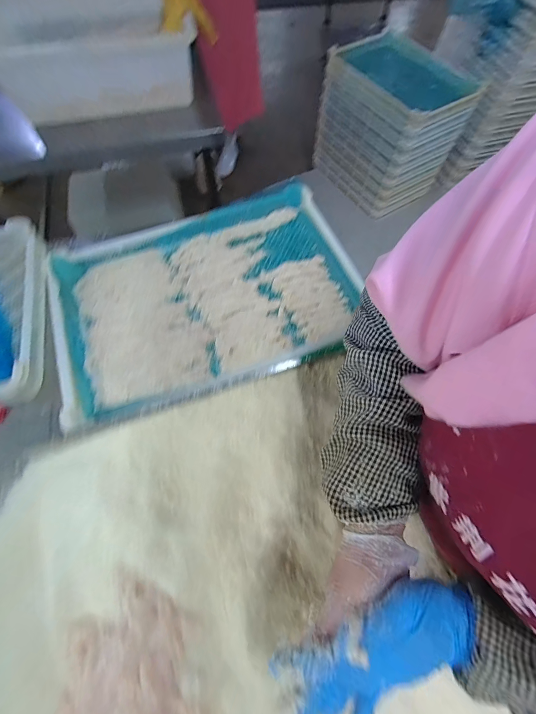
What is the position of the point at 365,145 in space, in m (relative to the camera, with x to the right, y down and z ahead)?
(0.470, -1.021, 1.401)

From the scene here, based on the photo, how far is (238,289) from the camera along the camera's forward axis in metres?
0.616

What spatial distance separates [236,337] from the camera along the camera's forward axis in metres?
0.571

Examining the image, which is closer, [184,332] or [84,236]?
[184,332]

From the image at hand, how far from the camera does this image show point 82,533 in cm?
43.9

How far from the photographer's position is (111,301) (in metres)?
0.618

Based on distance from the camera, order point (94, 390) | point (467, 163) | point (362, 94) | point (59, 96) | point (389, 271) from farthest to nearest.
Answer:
point (467, 163), point (362, 94), point (59, 96), point (94, 390), point (389, 271)

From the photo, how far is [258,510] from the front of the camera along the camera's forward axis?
42.3cm

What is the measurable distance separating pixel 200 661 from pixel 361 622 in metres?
0.245

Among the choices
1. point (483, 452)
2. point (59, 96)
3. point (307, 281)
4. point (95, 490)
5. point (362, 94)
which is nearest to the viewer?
point (483, 452)

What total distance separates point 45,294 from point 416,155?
1.545m

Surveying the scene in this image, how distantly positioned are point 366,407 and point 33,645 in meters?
0.506

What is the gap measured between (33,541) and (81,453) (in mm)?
134

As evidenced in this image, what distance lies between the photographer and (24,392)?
53.0cm

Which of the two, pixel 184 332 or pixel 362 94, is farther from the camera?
pixel 362 94

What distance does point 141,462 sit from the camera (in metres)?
0.465

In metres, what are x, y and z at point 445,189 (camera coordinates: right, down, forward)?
(1.064, -1.006, 1.747)

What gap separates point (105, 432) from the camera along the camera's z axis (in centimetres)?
47.7

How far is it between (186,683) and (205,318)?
519 mm

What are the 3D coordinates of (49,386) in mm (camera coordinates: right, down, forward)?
(-413, 55, 562)

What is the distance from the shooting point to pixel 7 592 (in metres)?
0.420

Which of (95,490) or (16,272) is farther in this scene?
(16,272)

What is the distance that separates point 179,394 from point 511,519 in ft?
1.424
